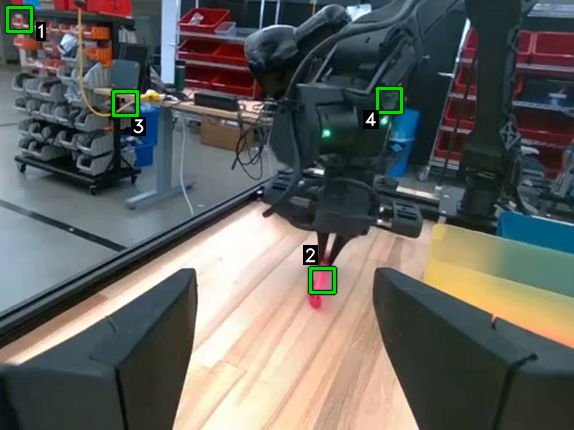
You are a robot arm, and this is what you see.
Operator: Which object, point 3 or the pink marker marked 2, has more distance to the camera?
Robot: point 3
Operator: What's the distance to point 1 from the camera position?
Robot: around 2.82 m
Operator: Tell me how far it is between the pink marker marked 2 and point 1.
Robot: around 3.48 m
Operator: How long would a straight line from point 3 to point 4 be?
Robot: around 2.70 m
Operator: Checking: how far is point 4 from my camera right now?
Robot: around 0.41 m
